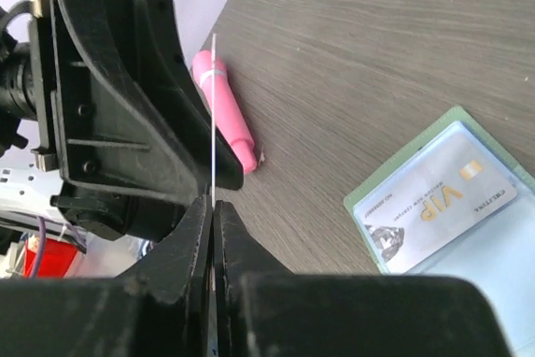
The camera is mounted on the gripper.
narrower than 26 mm, the card at x=449, y=188? Format: JSON
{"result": false}
Need to know how long the card at x=449, y=188 is before moving on. I need it in mm. A rough figure will do. Format: JSON
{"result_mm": 88}
